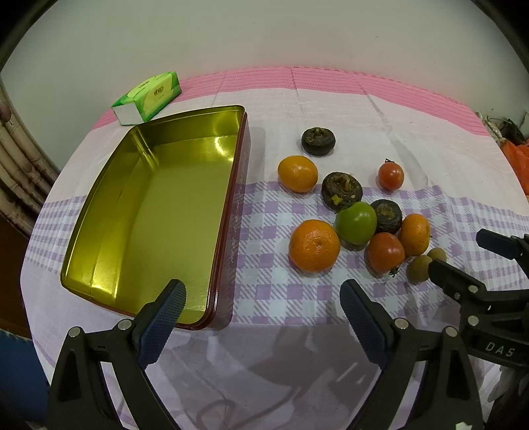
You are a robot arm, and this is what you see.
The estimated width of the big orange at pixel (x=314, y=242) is 3.9 cm.
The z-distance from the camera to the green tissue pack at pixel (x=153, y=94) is 30.6 cm.
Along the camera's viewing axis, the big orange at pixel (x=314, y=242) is 14.3 cm out.
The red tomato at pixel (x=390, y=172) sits 18.2 cm from the camera.
